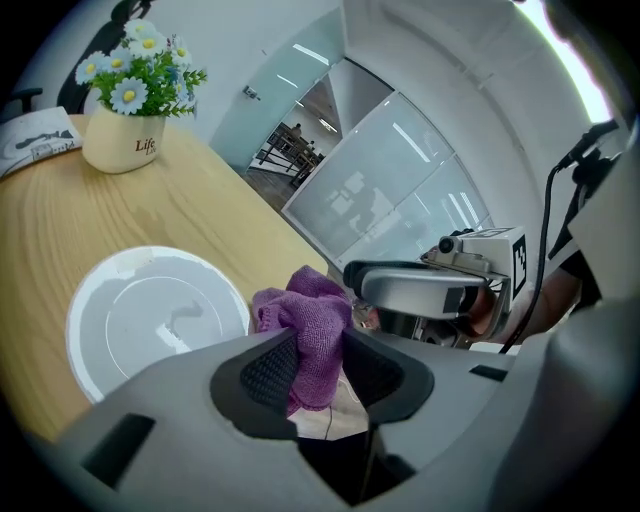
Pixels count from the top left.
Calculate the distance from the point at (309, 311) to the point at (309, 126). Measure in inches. 198.6in
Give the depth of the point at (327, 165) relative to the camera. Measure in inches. 72.7in
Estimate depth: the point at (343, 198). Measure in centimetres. 198.7cm
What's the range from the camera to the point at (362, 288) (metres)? 0.092m
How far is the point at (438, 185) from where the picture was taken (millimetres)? 1666mm
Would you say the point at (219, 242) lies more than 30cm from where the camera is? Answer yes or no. no
